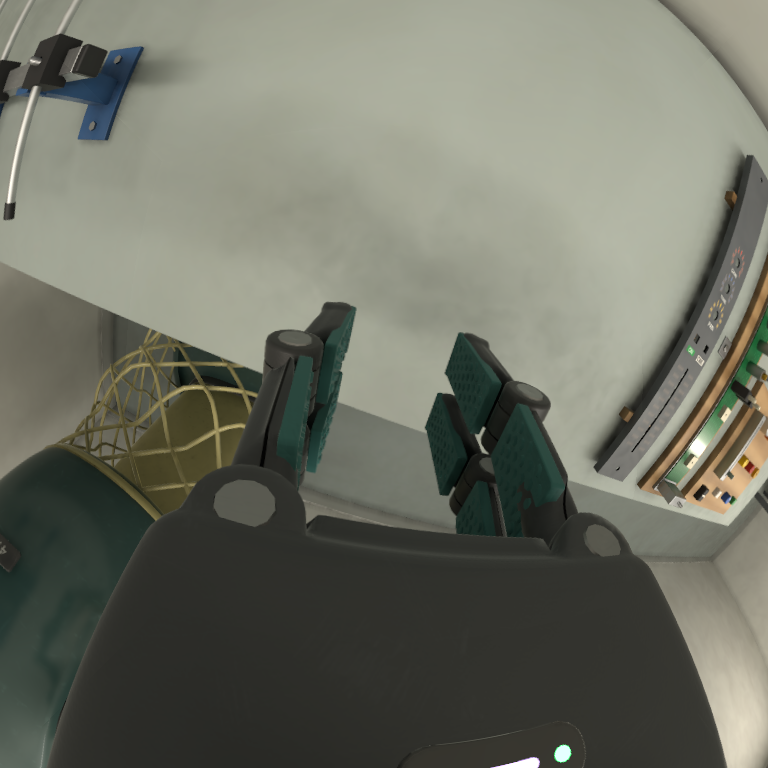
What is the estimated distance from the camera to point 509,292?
241mm

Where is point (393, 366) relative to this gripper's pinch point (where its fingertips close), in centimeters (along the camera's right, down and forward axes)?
(0.4, -1.7, 14.4)

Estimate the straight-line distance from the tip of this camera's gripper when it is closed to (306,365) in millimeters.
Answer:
58

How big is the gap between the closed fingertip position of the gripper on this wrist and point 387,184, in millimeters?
165

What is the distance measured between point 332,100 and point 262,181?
8.1 cm

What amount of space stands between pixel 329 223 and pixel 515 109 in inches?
6.72

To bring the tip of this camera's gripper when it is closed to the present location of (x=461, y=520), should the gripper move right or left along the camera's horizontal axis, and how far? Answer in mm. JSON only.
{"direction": "right", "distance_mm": 21}

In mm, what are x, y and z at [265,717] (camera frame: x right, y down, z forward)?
(-9, 27, 15)

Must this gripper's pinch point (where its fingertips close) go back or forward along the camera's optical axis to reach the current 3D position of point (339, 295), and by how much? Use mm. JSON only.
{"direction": "forward", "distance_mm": 117}

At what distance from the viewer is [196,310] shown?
0.251 metres

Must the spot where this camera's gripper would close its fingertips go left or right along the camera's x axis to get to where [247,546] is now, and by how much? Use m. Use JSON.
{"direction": "left", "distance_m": 0.019}

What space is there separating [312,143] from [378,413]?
23.1cm

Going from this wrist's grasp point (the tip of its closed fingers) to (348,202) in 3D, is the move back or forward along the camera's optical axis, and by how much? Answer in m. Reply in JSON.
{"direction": "forward", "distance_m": 0.084}

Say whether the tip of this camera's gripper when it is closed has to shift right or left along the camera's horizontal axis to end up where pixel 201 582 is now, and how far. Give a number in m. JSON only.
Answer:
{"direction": "left", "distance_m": 0.022}

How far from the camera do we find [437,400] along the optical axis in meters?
0.145

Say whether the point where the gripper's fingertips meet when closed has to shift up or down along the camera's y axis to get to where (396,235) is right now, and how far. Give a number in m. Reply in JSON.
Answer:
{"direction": "up", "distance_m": 0.111}

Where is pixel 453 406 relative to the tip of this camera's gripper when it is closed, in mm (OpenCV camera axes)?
(25, 7, 9)

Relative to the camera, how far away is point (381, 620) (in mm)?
26

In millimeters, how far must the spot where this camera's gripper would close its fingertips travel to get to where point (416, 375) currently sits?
149

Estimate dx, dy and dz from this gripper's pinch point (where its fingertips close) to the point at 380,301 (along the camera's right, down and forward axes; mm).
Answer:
(-7, -66, 119)
